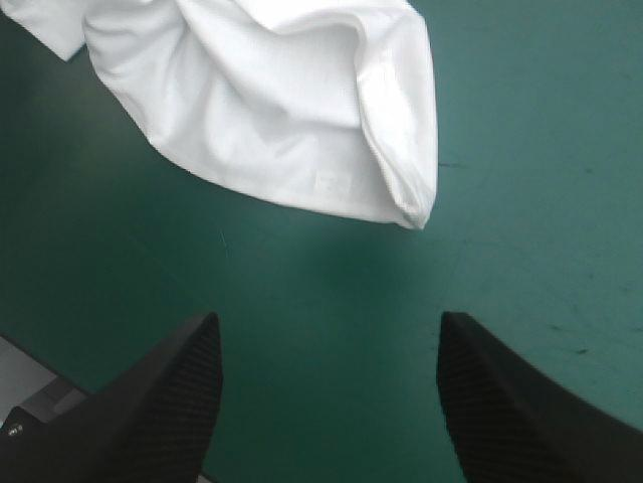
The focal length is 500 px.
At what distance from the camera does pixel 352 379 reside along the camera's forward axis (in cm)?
28.7

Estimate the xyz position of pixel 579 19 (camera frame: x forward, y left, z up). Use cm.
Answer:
(27.4, -14.1, 10.8)

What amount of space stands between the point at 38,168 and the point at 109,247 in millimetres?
63

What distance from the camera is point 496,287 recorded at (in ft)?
0.917

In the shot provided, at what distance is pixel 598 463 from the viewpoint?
6.2 centimetres

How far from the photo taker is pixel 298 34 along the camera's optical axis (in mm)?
284

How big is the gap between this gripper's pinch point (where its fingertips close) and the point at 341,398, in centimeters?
18.1

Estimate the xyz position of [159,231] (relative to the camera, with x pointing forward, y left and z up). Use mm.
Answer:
(295, 96, -8)

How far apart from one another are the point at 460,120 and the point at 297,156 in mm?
94

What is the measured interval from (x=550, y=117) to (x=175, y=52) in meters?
0.215

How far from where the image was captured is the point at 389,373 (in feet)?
0.937

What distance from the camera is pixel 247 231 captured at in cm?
29.1

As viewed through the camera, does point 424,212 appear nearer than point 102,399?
No

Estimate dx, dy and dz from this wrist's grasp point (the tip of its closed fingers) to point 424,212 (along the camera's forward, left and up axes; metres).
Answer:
(0.155, -0.057, 0.035)

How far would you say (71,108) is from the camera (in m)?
0.296

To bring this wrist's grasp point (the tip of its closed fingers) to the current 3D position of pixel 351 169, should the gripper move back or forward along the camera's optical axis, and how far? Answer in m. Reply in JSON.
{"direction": "forward", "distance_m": 0.159}

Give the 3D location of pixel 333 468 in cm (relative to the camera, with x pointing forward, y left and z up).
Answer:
(29.0, -0.7, -14.5)

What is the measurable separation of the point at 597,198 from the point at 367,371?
16.0 cm

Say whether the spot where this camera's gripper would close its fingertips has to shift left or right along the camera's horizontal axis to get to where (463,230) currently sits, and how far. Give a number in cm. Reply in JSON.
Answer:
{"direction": "right", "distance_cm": 7.9}

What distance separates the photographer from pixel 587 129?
0.899ft

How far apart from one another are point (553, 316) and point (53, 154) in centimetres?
30.3

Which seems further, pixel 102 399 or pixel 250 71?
pixel 250 71

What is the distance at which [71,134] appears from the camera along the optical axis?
0.297 m

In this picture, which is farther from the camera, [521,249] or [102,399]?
[521,249]

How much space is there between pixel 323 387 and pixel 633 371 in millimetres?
171
